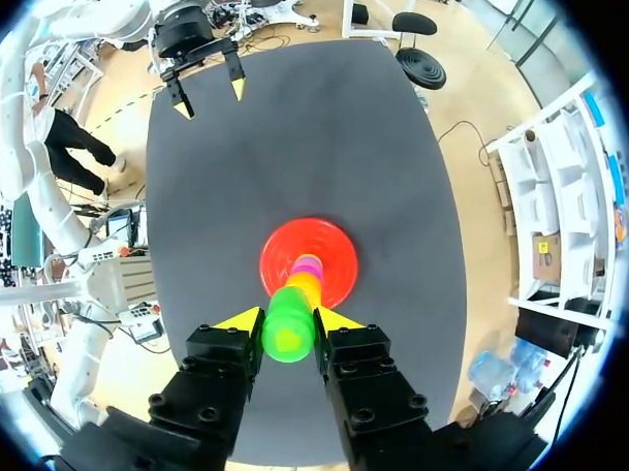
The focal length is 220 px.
**Question:** Which of the green cylinder or the spot at 392,159 is the shorter distance from the camera? Tell me briefly.
**Answer:** That's the green cylinder.

**Question:** Say the depth of the spot at 226,245. Tell me briefly.
**Answer:** Approximately 39.3 centimetres.

